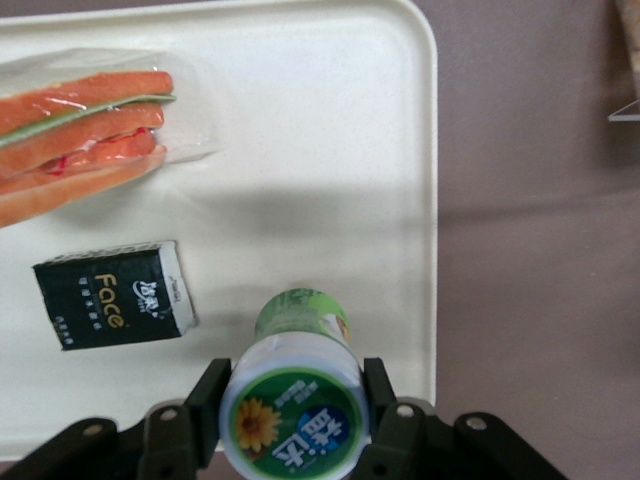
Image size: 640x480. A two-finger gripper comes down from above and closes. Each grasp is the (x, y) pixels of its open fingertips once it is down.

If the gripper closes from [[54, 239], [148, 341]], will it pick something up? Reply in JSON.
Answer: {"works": true}

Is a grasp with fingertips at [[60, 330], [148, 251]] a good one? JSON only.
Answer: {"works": false, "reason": "finger_hits_object"}

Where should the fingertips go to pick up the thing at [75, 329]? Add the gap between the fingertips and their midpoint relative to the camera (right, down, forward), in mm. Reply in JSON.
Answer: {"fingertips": [[70, 230], [103, 349]], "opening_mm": 78, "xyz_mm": [-144, 32, 233]}

